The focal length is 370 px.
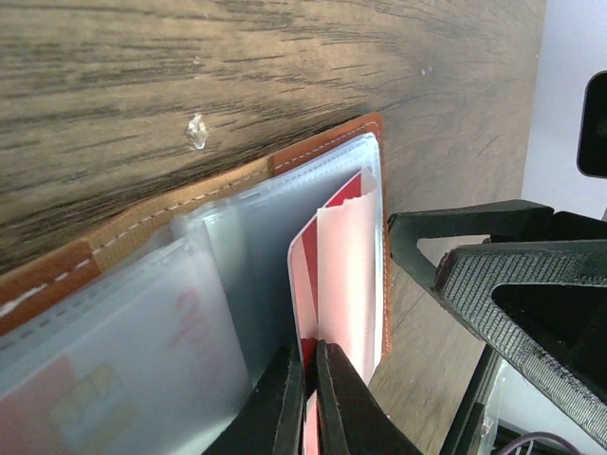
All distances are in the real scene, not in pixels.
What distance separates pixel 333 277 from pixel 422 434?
0.221m

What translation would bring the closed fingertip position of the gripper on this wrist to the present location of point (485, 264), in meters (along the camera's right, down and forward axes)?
(0.049, -0.025, 0.007)

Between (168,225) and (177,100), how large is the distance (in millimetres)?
23

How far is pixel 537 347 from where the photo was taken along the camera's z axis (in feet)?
0.352

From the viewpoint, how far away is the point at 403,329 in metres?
0.190

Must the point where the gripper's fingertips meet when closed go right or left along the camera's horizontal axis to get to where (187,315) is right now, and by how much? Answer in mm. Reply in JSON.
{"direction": "left", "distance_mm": 23}

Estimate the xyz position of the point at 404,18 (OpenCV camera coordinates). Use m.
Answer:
(0.036, -0.078, 0.135)

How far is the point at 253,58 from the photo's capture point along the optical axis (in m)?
0.081

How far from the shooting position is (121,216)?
6.3cm

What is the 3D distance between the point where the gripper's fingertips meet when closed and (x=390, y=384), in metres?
0.110

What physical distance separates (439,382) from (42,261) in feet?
0.923

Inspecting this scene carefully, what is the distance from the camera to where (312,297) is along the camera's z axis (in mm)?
92

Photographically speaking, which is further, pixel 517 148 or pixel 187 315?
pixel 517 148

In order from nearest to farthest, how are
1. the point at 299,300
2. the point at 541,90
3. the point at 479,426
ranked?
the point at 299,300
the point at 479,426
the point at 541,90

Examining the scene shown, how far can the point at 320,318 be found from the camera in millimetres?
96

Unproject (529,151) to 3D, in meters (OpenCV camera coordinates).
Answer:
(0.294, -0.105, 0.487)

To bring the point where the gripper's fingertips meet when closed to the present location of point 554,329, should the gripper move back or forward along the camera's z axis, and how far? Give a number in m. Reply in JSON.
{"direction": "forward", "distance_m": 0.046}

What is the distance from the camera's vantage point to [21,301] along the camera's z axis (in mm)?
52

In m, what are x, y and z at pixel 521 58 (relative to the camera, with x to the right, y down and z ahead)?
(0.187, -0.151, 0.321)

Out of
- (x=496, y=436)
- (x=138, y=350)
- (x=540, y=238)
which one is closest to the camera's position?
(x=138, y=350)

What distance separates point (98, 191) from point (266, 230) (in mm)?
37

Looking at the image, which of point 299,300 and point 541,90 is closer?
point 299,300

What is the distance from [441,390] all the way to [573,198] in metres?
0.353

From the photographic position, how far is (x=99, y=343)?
56 mm

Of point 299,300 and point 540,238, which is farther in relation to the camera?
point 540,238

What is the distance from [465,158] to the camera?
0.754 ft
